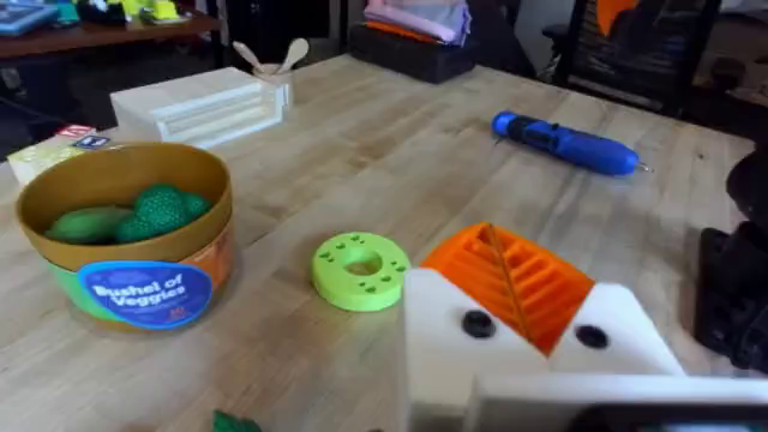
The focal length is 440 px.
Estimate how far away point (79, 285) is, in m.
0.288
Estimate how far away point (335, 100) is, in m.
0.765
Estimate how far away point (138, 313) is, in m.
0.311
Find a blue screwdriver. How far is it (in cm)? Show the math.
Pixel: (564, 142)
Edges: (492, 123), (639, 166)
Apparent size = √((639 − 492)² + (166 − 123)²) = 153 px
Real size ≈ 21.2 cm
Depth = focal length × real size / apparent size = 440 × 21.2 / 153 = 61.0 cm
